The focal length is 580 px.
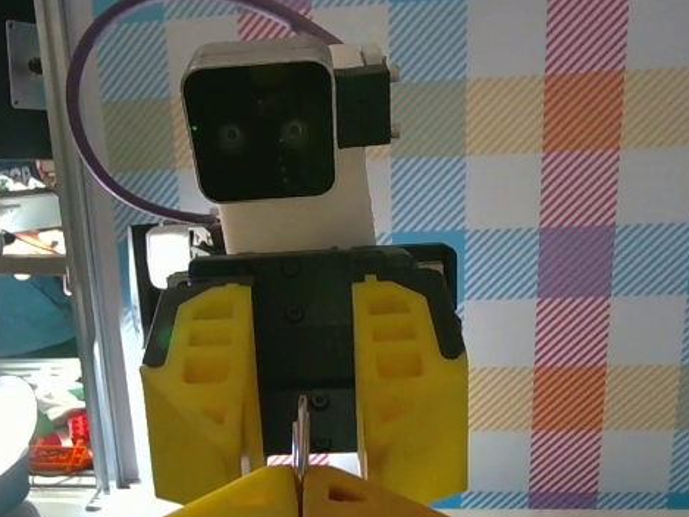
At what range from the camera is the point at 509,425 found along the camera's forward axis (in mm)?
752

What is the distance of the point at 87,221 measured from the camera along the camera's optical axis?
27.54 inches

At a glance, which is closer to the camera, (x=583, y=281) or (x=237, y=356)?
(x=237, y=356)

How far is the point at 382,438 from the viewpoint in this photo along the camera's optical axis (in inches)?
4.45

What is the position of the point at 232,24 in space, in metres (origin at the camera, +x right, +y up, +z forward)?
(-0.130, 0.272, 0.671)

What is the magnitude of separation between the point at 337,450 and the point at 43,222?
2.812 ft

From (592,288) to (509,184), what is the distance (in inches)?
6.46

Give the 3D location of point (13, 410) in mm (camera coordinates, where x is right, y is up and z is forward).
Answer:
(-379, -175, 622)

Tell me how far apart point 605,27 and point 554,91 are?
0.084m

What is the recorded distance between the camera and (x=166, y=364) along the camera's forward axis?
0.444 feet

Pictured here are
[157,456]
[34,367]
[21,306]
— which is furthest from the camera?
[34,367]

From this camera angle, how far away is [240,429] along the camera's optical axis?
119mm

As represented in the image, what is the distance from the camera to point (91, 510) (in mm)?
698

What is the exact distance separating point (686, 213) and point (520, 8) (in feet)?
1.002

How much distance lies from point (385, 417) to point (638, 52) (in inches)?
27.17

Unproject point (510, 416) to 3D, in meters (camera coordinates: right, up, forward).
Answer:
(0.211, -0.203, 0.750)

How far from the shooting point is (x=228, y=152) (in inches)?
6.72

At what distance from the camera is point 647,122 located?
2.262ft

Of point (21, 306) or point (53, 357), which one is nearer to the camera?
point (21, 306)

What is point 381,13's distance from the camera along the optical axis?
668mm

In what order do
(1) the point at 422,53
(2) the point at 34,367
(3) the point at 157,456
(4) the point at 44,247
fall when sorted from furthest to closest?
(2) the point at 34,367 → (4) the point at 44,247 → (1) the point at 422,53 → (3) the point at 157,456

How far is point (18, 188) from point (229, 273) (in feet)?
2.728
